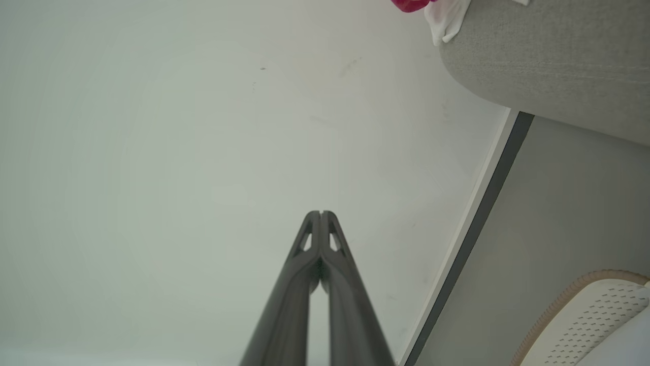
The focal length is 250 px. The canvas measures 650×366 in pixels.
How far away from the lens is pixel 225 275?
70.4 cm

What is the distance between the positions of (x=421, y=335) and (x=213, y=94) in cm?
93.7

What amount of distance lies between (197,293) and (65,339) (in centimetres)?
55.8

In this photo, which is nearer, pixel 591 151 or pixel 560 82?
pixel 560 82

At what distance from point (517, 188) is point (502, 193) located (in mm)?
42

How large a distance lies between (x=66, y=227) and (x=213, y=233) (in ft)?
1.24

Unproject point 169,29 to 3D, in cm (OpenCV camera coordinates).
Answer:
(-27.5, -31.4, 43.3)

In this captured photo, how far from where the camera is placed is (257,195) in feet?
1.94

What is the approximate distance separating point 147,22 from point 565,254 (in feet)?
2.90

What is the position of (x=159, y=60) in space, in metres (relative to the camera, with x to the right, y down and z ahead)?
(-0.306, -0.270, 0.456)

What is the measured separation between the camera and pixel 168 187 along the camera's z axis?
1.887ft

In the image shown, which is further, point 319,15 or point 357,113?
point 357,113

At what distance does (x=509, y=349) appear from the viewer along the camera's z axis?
0.55 meters

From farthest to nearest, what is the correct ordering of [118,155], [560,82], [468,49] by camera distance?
[118,155]
[468,49]
[560,82]

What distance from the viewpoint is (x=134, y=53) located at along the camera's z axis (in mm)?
447

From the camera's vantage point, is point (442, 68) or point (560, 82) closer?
point (560, 82)

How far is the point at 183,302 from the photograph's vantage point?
0.75 meters

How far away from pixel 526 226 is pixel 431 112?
1.100ft

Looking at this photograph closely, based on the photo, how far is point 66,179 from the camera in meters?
0.55

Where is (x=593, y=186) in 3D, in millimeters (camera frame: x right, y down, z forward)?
(477, -29, 403)

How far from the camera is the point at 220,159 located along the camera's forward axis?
0.55m

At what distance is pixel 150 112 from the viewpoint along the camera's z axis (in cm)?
49.8

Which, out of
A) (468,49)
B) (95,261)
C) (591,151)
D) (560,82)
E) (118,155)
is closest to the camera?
(560,82)
